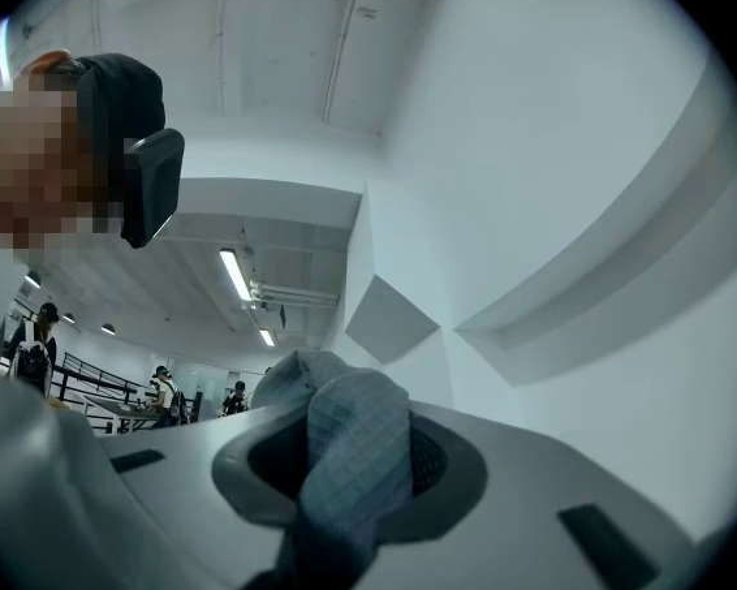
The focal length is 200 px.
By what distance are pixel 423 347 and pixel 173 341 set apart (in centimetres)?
550.2

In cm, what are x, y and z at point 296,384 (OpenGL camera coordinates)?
(-4.2, -5.3, -10.4)

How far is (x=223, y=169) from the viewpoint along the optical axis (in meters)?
0.601

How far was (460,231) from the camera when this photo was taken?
0.410 m

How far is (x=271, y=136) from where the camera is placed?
2.652 feet

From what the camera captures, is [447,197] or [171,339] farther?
[171,339]

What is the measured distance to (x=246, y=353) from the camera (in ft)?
12.723

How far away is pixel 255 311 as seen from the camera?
3.338m

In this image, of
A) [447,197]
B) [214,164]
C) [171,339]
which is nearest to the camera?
[447,197]

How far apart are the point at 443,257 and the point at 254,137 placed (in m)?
1.093

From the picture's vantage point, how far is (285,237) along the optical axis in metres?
2.115

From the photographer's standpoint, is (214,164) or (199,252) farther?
(199,252)

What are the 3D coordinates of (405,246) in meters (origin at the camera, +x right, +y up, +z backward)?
(0.089, 0.116, -0.466)

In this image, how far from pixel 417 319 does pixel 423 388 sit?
0.544 ft

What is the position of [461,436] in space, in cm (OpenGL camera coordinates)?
(3.7, -5.4, -6.3)

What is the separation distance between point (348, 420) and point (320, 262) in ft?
8.244

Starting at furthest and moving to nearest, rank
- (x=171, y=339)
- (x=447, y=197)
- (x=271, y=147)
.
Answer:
(x=171, y=339), (x=271, y=147), (x=447, y=197)

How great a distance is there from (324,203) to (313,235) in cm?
147.5

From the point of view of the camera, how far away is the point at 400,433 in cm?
7.7

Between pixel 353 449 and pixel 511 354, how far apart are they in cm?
42.3

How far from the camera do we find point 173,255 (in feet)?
6.551

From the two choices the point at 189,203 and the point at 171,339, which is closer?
the point at 189,203

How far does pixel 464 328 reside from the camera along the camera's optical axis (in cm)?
37.1
